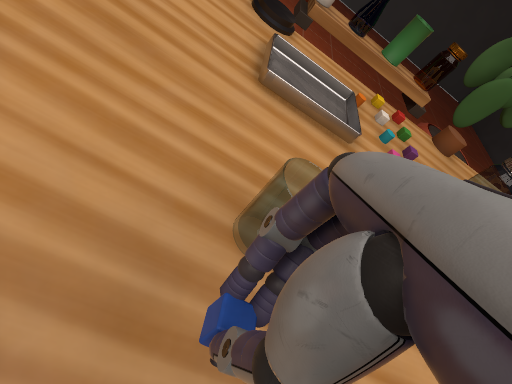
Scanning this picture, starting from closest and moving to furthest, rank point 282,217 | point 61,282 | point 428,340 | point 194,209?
point 428,340, point 282,217, point 61,282, point 194,209

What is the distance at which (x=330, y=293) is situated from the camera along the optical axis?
0.081 meters

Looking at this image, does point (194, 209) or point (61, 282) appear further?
point (194, 209)

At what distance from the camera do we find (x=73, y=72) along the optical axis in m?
0.326

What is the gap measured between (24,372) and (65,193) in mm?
121

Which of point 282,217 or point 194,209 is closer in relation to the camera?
point 282,217

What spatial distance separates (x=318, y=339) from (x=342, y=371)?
0.011 m

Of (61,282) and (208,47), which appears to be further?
(208,47)

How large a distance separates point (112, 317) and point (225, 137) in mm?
240

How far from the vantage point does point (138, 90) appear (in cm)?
36.3

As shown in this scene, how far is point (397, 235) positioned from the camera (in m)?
0.079

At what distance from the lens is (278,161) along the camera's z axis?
43.8 cm

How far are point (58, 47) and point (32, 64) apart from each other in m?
0.041

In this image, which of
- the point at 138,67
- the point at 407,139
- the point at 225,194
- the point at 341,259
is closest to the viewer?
the point at 341,259

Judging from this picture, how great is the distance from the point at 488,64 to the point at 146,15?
1.981 meters

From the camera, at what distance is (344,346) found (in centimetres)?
8.1

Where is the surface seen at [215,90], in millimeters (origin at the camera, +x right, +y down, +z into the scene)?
(-54, -135, 448)

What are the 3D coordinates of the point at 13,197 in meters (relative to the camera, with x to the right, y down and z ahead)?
(-0.167, 0.004, 0.232)

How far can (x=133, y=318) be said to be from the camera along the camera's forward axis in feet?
0.762

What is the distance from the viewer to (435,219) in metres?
0.071

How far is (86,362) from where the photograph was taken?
0.203 meters

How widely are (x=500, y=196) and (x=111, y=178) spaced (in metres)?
0.274

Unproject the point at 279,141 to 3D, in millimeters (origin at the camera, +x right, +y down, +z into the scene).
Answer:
(33, -70, 467)
